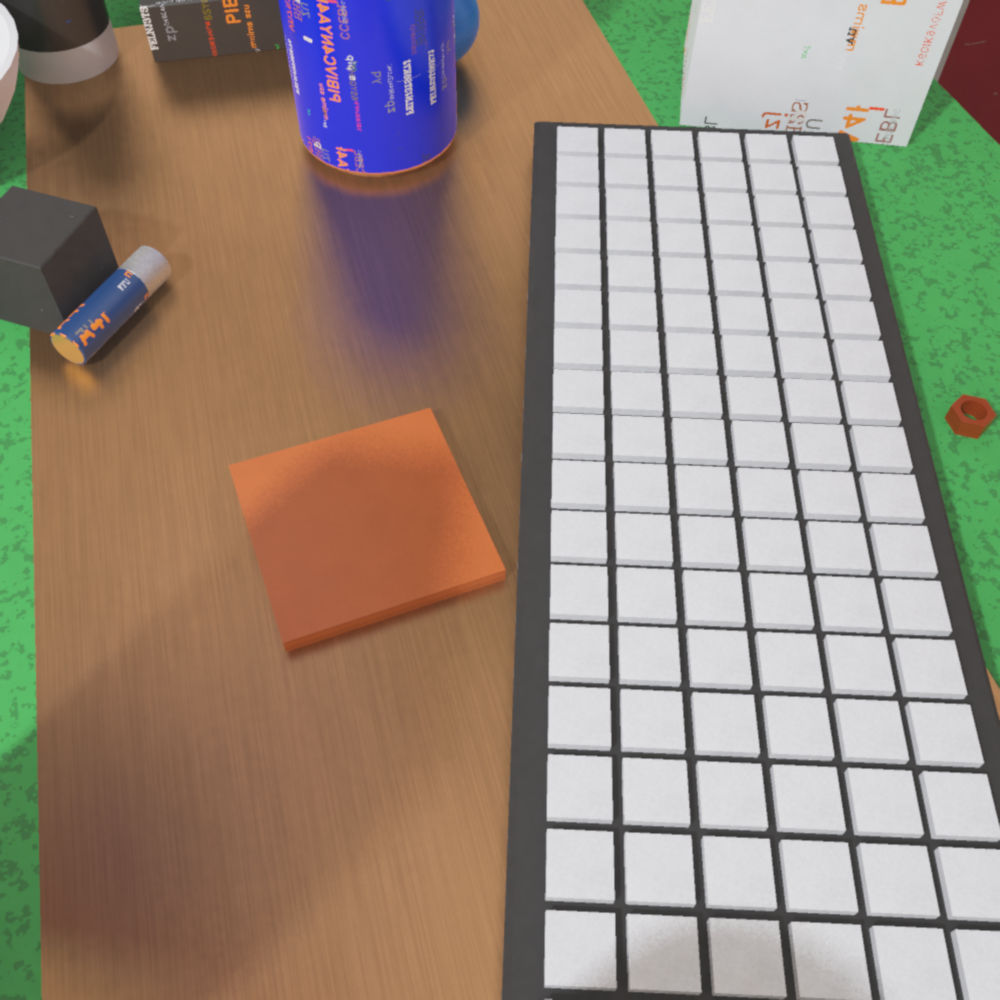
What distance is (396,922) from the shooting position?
25.5 cm

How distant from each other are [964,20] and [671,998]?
818 millimetres

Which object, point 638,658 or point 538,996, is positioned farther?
point 638,658

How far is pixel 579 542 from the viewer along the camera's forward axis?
0.30 metres

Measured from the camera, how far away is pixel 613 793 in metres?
0.26

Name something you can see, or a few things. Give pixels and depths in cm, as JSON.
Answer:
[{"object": "nut", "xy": [974, 410], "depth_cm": 35.2}, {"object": "cube", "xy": [49, 257], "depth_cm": 34.4}]

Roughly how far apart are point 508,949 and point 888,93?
0.36 m

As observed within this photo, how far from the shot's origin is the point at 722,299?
361 millimetres

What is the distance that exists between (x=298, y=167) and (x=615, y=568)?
0.768 feet

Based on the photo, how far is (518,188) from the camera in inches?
16.59

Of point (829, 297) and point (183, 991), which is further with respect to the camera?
point (829, 297)

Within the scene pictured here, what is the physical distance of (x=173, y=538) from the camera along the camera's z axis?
0.32 m

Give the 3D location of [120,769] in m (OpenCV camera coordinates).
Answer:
(-0.102, 0.072, 0.276)

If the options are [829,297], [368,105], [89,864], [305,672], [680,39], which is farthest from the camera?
[680,39]

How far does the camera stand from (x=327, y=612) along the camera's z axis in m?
0.30

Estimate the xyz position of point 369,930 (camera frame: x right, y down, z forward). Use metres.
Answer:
(-0.032, 0.106, 0.254)

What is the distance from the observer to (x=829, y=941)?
238 mm

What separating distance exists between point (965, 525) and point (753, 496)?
7.4 centimetres
